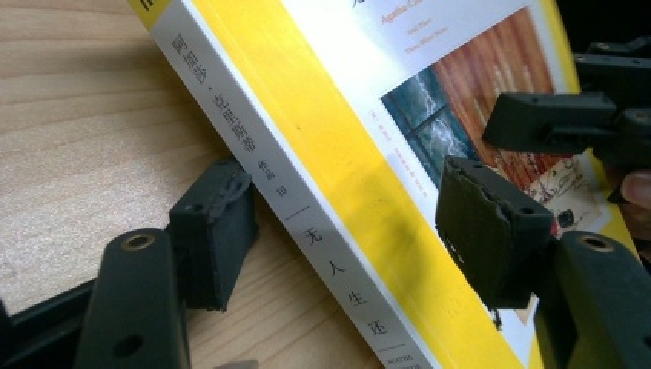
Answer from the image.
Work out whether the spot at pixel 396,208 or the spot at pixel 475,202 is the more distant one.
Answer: the spot at pixel 396,208
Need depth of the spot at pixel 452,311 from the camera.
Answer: about 10.3 cm
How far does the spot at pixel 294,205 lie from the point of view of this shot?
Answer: about 8.8 cm
